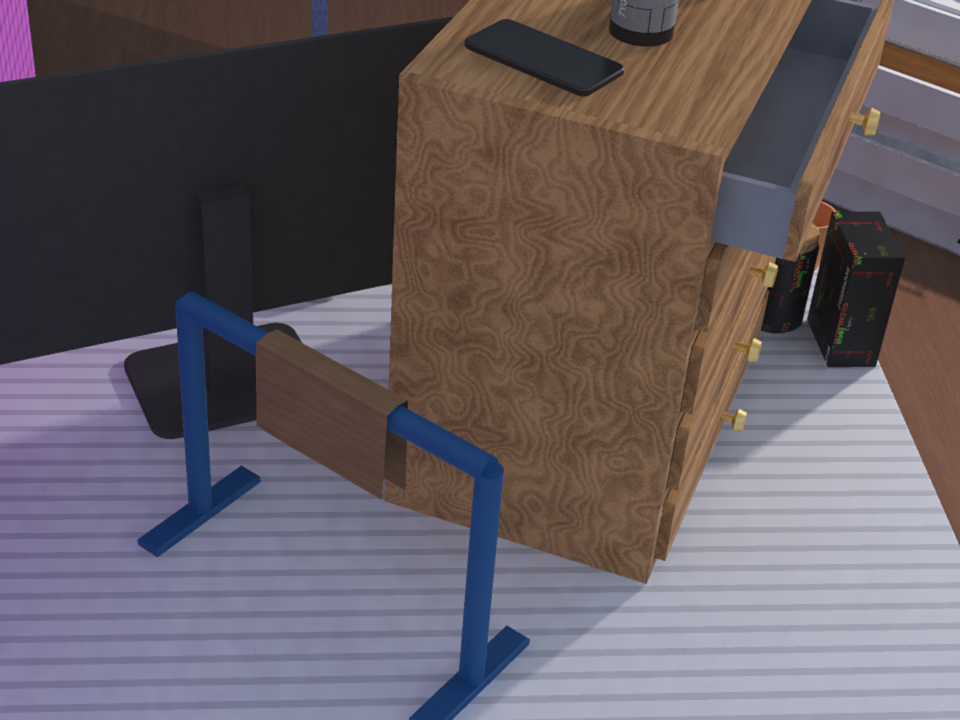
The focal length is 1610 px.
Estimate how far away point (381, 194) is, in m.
1.904
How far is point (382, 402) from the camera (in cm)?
148.7
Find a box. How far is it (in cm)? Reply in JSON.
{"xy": [855, 289], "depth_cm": 200.0}
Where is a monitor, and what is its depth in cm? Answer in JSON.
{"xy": [198, 200], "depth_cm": 178.5}
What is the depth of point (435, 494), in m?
1.789
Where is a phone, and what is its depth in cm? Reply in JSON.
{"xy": [544, 57], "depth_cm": 153.4}
